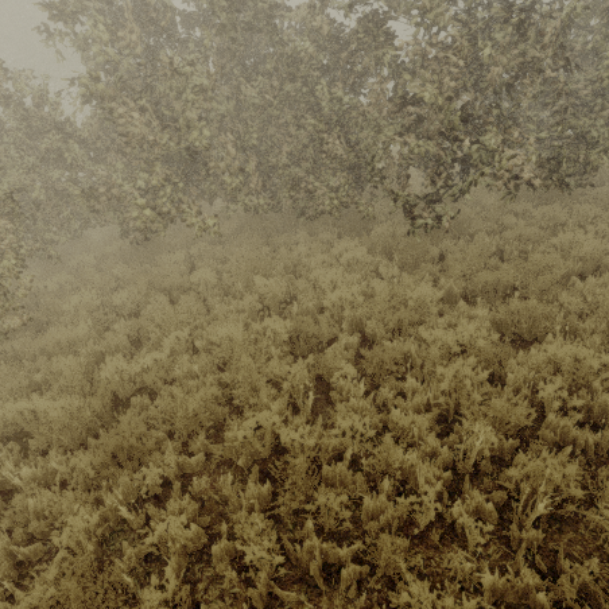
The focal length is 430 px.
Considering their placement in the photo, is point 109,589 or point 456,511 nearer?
point 109,589

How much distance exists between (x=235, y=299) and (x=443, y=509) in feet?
17.0

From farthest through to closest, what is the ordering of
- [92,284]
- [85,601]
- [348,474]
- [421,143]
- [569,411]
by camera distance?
[92,284] → [421,143] → [569,411] → [348,474] → [85,601]

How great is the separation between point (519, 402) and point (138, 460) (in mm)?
4393

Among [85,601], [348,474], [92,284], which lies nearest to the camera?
[85,601]

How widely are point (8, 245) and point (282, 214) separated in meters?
6.08

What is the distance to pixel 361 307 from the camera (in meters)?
6.81

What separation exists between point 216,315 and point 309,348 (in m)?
1.97

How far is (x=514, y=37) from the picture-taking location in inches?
288

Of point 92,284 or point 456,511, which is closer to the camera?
point 456,511

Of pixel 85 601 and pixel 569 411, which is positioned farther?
pixel 569 411

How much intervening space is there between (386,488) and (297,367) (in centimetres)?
172

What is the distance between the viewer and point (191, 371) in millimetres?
6158

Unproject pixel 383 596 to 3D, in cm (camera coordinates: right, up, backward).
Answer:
(63, -242, -379)

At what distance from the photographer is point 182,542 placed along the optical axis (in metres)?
3.95

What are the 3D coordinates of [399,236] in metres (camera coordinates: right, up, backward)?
(1.82, 1.36, -8.68)

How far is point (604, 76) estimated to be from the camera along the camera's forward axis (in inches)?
284

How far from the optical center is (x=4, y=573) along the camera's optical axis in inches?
153

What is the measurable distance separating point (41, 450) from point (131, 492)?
1.71 m

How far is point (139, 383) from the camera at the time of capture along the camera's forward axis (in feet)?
20.7

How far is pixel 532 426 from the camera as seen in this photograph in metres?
5.17

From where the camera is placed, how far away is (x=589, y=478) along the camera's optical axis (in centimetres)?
453

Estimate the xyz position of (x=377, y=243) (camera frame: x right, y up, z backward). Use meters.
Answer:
(1.39, 1.22, -8.59)
